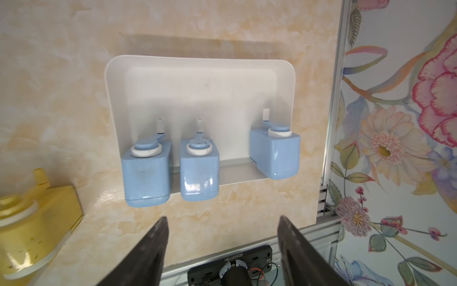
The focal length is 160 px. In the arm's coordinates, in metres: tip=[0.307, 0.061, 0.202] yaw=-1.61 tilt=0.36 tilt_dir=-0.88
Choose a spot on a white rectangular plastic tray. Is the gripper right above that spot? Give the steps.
White rectangular plastic tray: at (178, 89)
Going straight down, the gripper lands at: (199, 159)
Offset right in the image ~ -0.021 m
Offset up in the image ~ 0.082 m
Image right, in the arm's axes = (cos(yaw), sin(yaw)) = (cos(-1.61), sin(-1.61)) = (-0.039, -0.999)
Image up, in the arm's axes = (-sin(yaw), cos(yaw)) = (0.999, -0.039)
Move = offset right * image right + offset up * image up = -0.021 * (-0.039, -0.999) + 0.082 * (0.999, -0.039) = (0.083, 0.018) m
Target = tip + move = (0.307, 0.061) + (0.083, 0.018) = (0.390, 0.079) m
Distance to move = sqrt(0.083**2 + 0.018**2) = 0.085 m
Lined up (within 0.02 m)? 0.085 >= 0.02, so no
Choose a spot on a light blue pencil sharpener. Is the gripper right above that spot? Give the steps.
Light blue pencil sharpener: at (273, 142)
Going straight down, the gripper lands at: (199, 159)
Offset right in the image ~ 0.108 m
Offset up in the image ~ 0.014 m
Image right, in the arm's axes = (cos(yaw), sin(yaw)) = (cos(-1.61), sin(-1.61)) = (-0.039, -0.999)
Image up, in the arm's axes = (-sin(yaw), cos(yaw)) = (0.999, -0.039)
Move = offset right * image right + offset up * image up = 0.108 * (-0.039, -0.999) + 0.014 * (0.999, -0.039) = (0.010, -0.108) m
Target = tip + move = (0.307, 0.061) + (0.010, -0.108) = (0.317, -0.047) m
Distance to move = sqrt(0.010**2 + (-0.108)**2) = 0.108 m
Lined up (within 0.02 m)? 0.108 >= 0.02, so no
